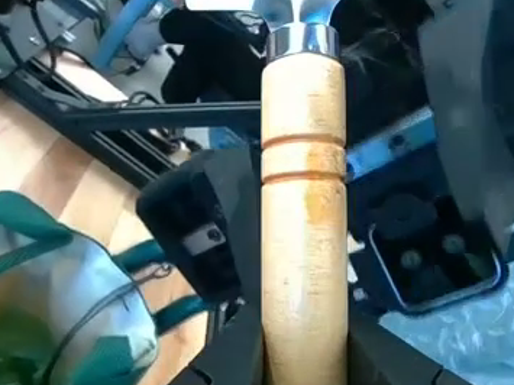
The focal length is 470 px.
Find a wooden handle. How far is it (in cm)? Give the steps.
Position in the image: (304, 252)
Endpoints: (263, 281), (345, 280)
Size in the image = √((345 - 263)² + (281 - 280)²) = 82 px
Actual size ≈ 1.7 cm
Distance = focal length · actual size / size in the image = 470 · 1.7 / 82 = 9.7 cm
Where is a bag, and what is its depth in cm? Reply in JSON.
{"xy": [28, 284], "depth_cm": 23.9}
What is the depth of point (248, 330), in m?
0.090
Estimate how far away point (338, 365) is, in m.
0.092
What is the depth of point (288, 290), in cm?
9.2
